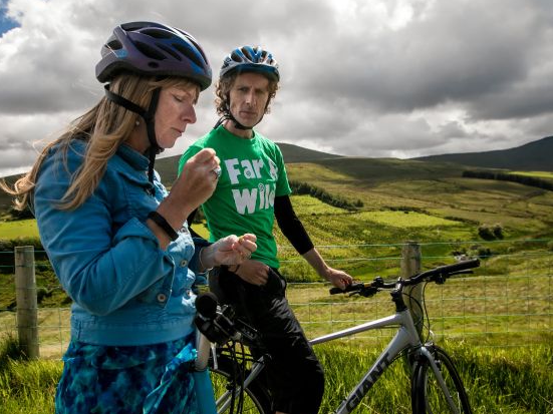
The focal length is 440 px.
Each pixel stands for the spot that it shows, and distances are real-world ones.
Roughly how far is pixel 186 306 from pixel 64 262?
467 mm

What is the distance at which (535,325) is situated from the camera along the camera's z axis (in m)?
6.66

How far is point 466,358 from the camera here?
4.44 m

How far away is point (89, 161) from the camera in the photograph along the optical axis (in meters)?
1.16

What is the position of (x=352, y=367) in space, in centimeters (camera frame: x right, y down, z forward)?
(72, 153, 416)

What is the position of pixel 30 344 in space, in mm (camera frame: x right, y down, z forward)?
(-2719, 1517, 4516)

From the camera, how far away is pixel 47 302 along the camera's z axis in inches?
238

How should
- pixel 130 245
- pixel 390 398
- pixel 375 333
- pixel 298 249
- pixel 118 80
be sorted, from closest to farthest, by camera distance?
pixel 130 245 < pixel 118 80 < pixel 298 249 < pixel 390 398 < pixel 375 333

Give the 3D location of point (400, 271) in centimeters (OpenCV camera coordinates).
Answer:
(129, 68, 468)

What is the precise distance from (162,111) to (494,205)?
115 feet

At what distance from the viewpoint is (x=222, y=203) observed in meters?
2.44

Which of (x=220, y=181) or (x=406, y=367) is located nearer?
(x=220, y=181)

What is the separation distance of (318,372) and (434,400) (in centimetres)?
143

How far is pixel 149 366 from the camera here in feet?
4.27

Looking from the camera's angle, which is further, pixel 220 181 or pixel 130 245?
pixel 220 181

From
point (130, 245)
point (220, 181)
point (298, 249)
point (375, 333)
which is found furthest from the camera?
point (375, 333)

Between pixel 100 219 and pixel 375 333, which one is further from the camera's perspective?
pixel 375 333

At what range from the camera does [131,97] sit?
137cm

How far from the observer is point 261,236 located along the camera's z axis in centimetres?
250

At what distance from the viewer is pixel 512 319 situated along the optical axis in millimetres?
6868

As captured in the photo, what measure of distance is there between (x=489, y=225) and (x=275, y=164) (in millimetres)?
22578

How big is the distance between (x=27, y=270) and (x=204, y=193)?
4267mm

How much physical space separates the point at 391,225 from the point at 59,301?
67.5 ft
